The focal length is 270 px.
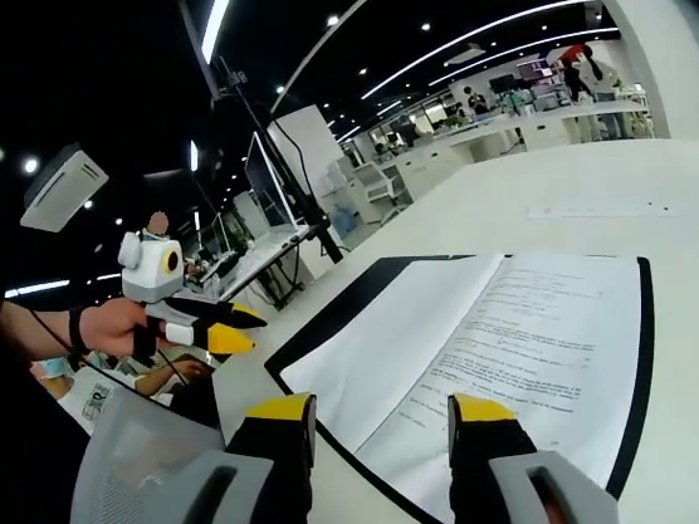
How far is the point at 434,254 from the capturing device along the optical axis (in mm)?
448

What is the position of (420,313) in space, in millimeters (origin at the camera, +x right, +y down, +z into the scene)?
(87, 63, 314)

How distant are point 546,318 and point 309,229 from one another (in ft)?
1.709

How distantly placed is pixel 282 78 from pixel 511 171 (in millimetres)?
4011

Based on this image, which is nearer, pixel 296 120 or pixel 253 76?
pixel 253 76

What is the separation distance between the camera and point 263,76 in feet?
9.979

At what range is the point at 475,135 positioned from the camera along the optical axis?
2.171 m

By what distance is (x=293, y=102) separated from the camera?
4.385 meters

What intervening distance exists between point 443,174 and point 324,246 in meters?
2.113

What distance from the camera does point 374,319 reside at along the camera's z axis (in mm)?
361

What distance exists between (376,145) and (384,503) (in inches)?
222.11

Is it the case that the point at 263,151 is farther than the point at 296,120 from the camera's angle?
No

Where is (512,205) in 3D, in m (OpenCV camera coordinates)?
(0.319, -0.120, 0.450)

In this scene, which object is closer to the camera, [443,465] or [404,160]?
[443,465]

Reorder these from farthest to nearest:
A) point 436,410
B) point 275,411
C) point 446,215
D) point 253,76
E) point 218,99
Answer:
point 253,76 > point 446,215 > point 218,99 > point 436,410 > point 275,411

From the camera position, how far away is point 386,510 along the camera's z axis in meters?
0.126

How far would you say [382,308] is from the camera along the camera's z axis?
379 mm

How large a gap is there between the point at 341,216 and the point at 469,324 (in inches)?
161.20

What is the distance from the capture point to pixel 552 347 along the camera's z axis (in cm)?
16.2

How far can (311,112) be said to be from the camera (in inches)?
180.71

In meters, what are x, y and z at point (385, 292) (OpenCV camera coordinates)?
(0.057, 0.048, 0.418)

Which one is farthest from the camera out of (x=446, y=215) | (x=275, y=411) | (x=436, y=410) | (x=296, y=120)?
(x=296, y=120)

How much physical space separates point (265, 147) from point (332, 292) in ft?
1.461
